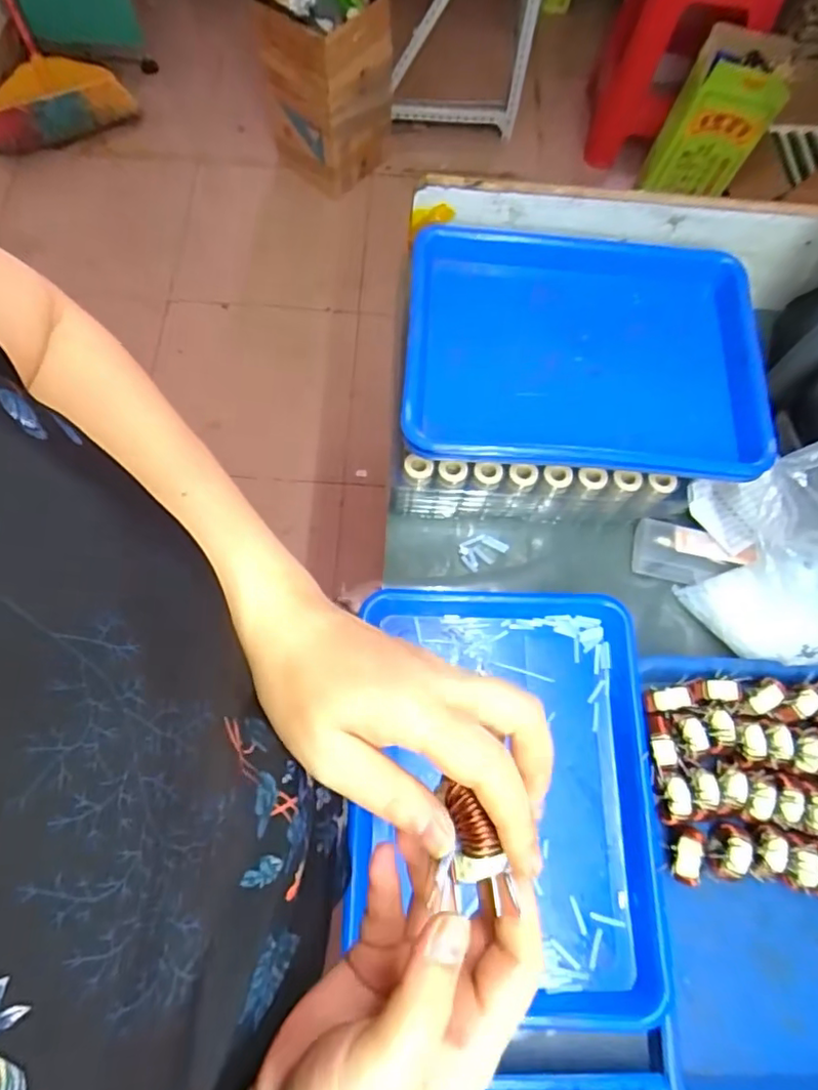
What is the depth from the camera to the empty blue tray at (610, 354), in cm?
56.6
